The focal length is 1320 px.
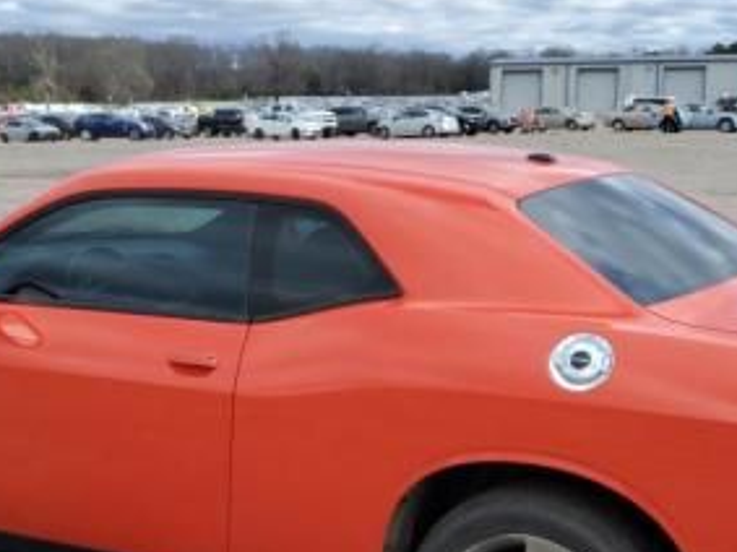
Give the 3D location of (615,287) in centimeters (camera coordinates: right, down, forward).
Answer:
(67, 3, 356)

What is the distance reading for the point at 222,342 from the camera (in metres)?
3.88

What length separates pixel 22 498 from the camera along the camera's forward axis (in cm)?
430

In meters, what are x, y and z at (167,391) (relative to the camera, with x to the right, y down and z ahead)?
(-0.59, 0.34, 3.90)

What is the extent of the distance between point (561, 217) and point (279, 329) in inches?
34.6

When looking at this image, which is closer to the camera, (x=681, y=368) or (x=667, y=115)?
(x=681, y=368)

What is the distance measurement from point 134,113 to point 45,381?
72088 millimetres

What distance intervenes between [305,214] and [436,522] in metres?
0.98

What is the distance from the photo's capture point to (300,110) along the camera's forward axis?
6900 cm

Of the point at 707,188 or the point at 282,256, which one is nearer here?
the point at 282,256

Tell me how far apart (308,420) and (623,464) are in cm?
92

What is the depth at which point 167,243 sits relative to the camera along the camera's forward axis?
4.15m

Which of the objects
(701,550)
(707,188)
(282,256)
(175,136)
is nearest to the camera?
(701,550)

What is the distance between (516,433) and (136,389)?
4.02 feet

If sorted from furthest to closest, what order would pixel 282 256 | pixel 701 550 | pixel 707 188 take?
pixel 707 188, pixel 282 256, pixel 701 550

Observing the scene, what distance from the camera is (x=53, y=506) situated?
4.23 meters

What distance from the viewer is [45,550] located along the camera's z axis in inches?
171

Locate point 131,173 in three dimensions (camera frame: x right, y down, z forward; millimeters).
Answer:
(-763, -328, 4304)

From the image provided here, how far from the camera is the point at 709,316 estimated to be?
3.51m

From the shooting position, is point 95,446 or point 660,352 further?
point 95,446

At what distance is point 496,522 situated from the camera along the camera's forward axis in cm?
342

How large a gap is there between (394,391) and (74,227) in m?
1.37

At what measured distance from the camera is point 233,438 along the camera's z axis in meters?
3.81
